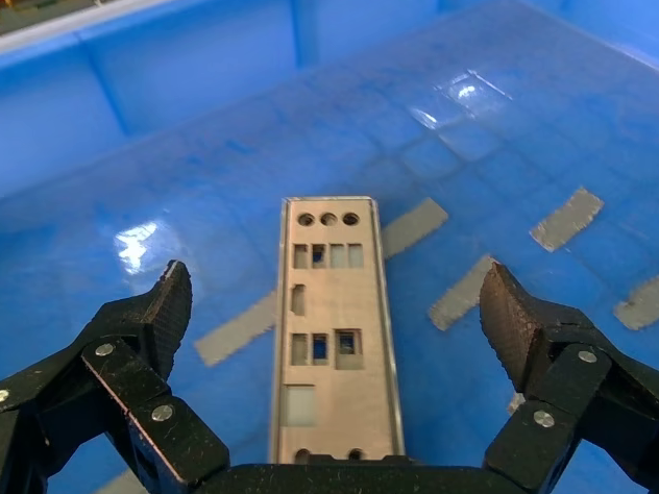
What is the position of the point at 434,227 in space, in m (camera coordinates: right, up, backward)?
(0.053, 0.010, -0.233)

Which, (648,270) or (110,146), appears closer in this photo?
(648,270)

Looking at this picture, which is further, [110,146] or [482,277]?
[110,146]

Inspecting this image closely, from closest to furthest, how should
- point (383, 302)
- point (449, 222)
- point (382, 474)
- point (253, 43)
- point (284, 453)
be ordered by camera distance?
point (382, 474) < point (284, 453) < point (383, 302) < point (449, 222) < point (253, 43)

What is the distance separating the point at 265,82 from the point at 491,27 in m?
0.18

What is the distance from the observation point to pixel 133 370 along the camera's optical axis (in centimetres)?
9.7

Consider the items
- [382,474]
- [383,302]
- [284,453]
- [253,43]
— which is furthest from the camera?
[253,43]

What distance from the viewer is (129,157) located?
10.78 inches

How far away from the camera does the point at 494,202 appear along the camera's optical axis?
242 millimetres

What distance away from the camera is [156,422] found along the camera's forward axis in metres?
0.08

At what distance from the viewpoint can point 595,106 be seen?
0.935 ft

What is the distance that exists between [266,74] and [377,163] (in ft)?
0.34

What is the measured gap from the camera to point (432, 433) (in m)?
0.17

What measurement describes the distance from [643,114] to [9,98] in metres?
0.36

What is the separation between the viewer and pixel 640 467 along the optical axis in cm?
10.0

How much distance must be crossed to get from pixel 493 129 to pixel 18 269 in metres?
0.28

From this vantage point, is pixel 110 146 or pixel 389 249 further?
pixel 110 146

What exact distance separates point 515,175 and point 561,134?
47 millimetres

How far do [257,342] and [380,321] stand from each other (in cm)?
5.5

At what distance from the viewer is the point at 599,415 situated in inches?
4.11

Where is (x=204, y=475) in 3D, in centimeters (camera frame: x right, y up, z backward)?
(-2.0, -3.7, -7.2)

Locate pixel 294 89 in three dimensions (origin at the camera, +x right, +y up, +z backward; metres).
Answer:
(-0.024, 0.107, -0.308)

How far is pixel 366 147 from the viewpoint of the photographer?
0.889 feet
